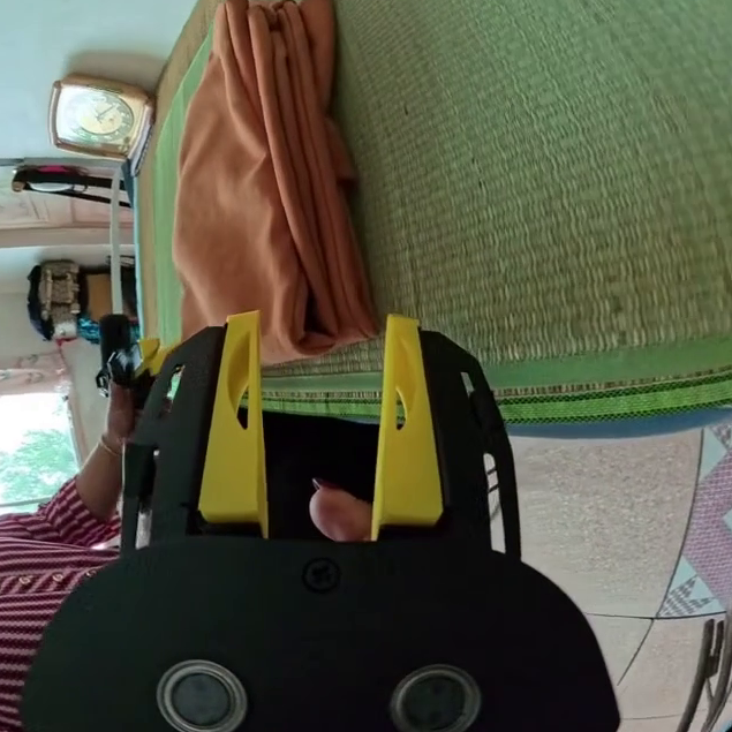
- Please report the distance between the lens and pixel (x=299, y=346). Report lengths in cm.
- Roughly 21.9 cm.
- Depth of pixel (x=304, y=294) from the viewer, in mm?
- Roughly 217 mm.
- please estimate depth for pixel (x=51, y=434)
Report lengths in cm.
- Roughly 226.8 cm.
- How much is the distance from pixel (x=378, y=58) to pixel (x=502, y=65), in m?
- Roughly 0.112 m.
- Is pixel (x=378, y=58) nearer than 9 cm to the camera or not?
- No.
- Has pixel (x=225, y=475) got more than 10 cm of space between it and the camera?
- No.
